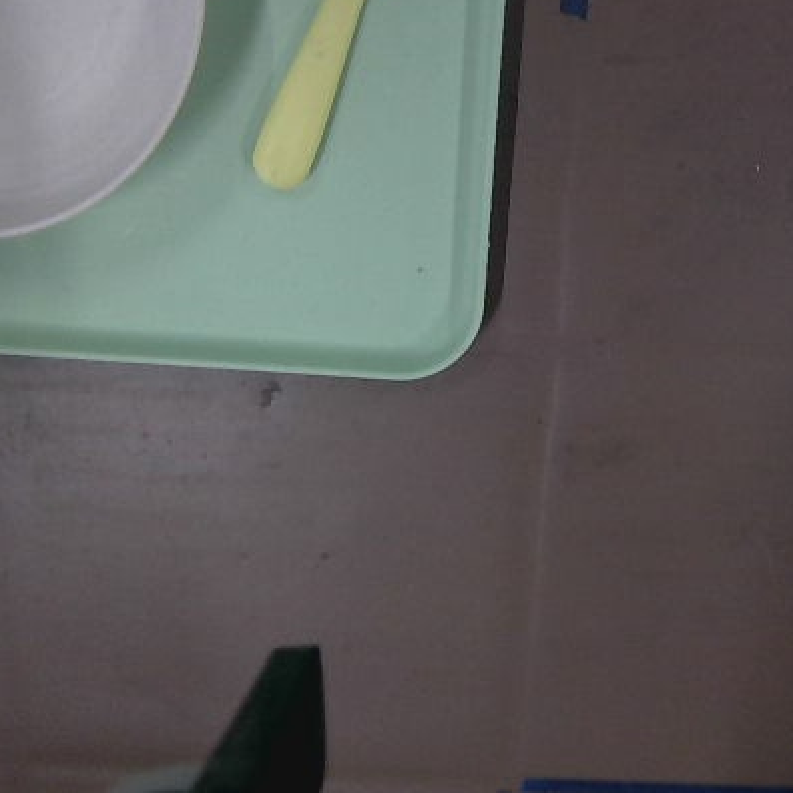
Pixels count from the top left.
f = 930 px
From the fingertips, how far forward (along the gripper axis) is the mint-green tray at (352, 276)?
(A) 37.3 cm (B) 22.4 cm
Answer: (B) 22.4 cm
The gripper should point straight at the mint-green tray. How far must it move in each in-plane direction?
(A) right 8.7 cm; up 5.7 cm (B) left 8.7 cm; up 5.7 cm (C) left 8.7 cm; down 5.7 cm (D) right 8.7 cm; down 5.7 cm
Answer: (B) left 8.7 cm; up 5.7 cm
